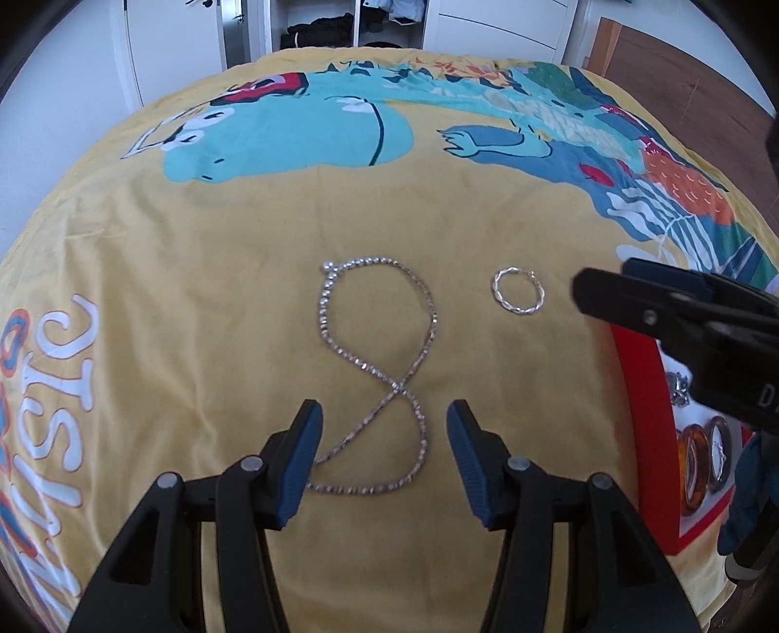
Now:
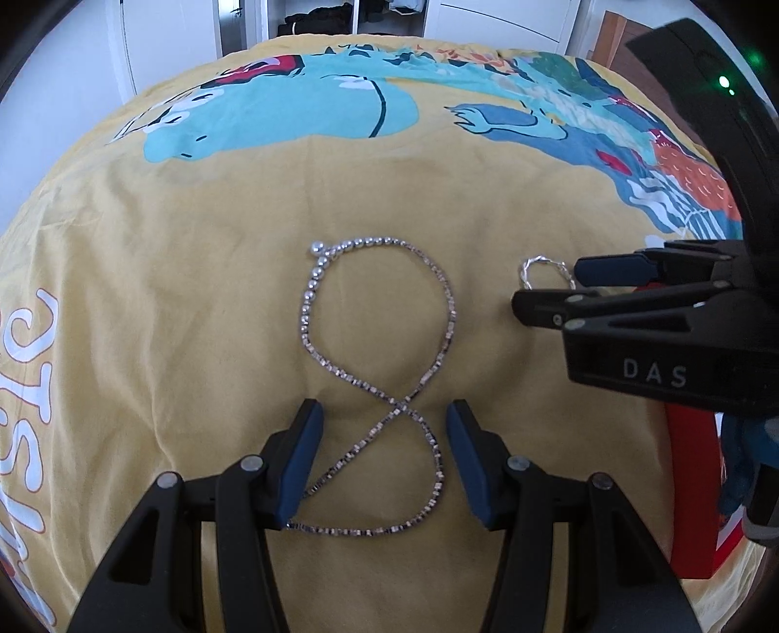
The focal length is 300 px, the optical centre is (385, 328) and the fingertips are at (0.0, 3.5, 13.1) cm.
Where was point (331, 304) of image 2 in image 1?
[341, 308]
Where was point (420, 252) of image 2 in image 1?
[409, 270]
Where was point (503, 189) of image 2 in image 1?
[484, 210]
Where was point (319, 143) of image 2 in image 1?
[326, 172]
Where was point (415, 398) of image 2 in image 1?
[409, 379]
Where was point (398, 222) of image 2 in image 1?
[394, 243]
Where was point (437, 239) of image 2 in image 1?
[426, 257]
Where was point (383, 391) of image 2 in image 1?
[385, 374]
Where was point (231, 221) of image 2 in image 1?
[257, 242]
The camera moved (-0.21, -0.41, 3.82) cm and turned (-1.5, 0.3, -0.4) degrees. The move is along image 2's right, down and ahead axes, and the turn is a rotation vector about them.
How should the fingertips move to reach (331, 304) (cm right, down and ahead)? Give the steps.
In image 1: (341, 308)
Lens distortion: small
Corrected for the turn = (341, 308) rotated by (1.5, -0.3, 0.4) degrees = (339, 300)
Shift in x = 339 − 331 = 8 px, too small to triangulate
Depth ≈ 12.6 cm
Right of the camera = (x − centre x) × depth ÷ focal length = (331 − 385) × 12.6 ÷ 300 = -2.3 cm
Down from the camera = (y − centre y) × depth ÷ focal length = (304 − 328) × 12.6 ÷ 300 = -1.0 cm
From the fingertips = (right, down, depth) − fingertips = (-2.3, -1.0, 12.6) − (0.0, 3.5, 13.1) = (-2.3, -4.5, -0.5) cm
Between the fingers? no
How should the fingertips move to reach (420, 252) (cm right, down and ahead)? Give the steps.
In image 1: (409, 270)
Lens distortion: too large to triangulate
Depth ≈ 14.4 cm
Right of the camera ≈ 1.7 cm
Down from the camera ≈ -3.8 cm
From the fingertips = (right, down, depth) − fingertips = (1.7, -3.8, 14.4) − (0.0, 3.5, 13.1) = (1.7, -7.3, 1.3) cm
Between the fingers? no
